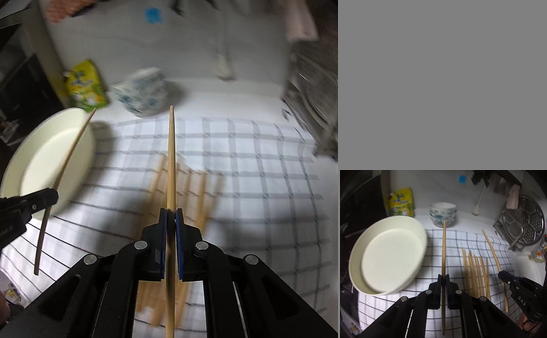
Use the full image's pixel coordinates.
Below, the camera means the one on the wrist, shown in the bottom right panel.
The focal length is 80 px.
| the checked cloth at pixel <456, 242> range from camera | 30.8 cm |
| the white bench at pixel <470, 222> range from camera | 42.0 cm |
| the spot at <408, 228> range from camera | 27.5 cm |
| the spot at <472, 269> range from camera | 25.4 cm |
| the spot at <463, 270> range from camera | 25.1 cm |
